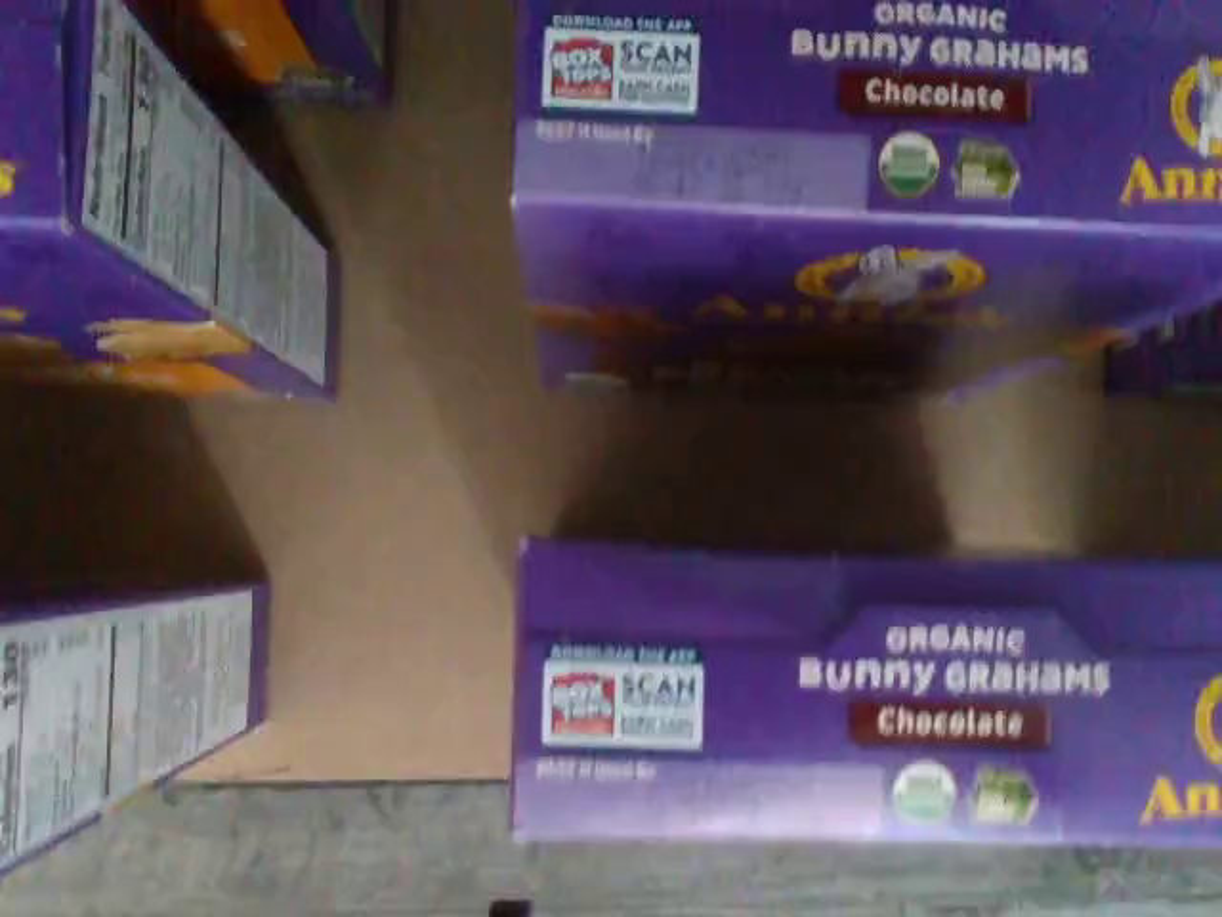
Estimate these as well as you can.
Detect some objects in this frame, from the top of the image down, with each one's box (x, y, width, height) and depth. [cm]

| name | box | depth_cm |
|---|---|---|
| purple cracker box | [514, 0, 708, 392] | 18.7 |
| purple cracker box | [0, 0, 338, 397] | 21.2 |
| purple cracker box | [134, 0, 263, 105] | 34.2 |
| brown cardboard sheet | [0, 0, 1222, 781] | 37.8 |
| purple cracker box | [1106, 306, 116, 91] | 35.4 |
| purple cracker box | [512, 541, 710, 305] | 17.7 |
| purple cracker box | [0, 585, 269, 290] | 24.2 |

